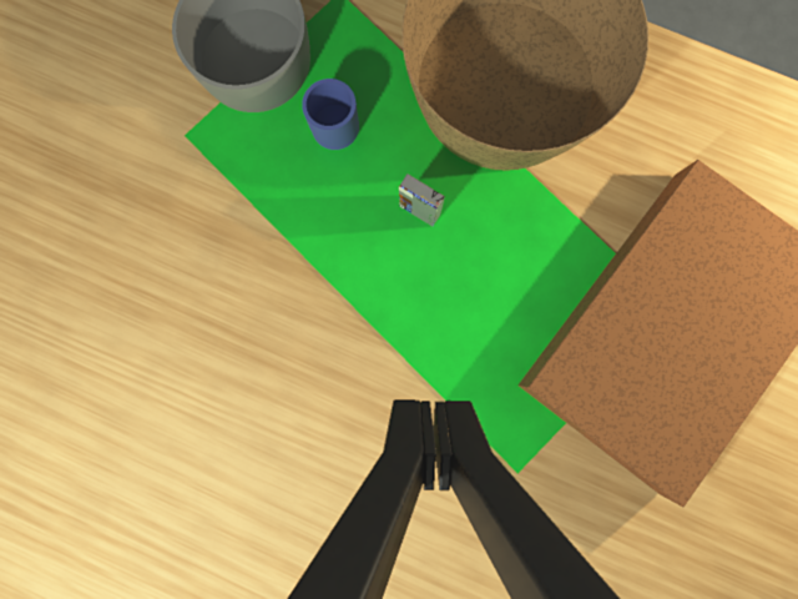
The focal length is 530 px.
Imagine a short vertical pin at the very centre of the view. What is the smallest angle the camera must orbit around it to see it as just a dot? about 6 degrees
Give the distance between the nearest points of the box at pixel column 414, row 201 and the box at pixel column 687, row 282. about 0.149 meters
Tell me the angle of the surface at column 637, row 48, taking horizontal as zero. about 82 degrees
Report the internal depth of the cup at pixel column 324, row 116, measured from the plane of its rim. about 0.040 meters
